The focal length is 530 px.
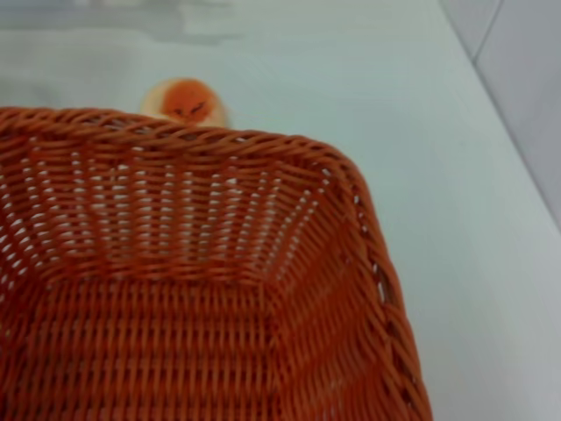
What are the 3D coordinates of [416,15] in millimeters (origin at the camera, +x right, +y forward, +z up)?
(152, 626, 230)

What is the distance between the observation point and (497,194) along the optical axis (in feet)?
1.40

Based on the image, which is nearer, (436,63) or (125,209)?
(125,209)

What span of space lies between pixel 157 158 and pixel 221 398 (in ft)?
0.42

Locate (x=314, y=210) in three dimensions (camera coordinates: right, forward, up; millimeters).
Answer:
(15, 281, 0)

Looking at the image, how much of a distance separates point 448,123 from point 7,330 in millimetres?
386

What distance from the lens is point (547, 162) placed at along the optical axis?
1.395ft

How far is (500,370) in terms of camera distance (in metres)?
0.32

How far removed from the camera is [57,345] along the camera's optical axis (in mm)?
284

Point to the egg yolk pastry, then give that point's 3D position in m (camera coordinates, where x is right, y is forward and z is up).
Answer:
[186,100], at (-0.072, 0.383, 0.080)

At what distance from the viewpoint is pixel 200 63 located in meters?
0.49

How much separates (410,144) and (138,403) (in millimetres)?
302

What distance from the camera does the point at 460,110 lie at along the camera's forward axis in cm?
50.3

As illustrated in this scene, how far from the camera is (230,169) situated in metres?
0.27

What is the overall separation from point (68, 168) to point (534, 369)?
28.6 centimetres

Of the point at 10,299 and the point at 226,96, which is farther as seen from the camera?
the point at 226,96

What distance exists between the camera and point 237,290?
32.3 centimetres
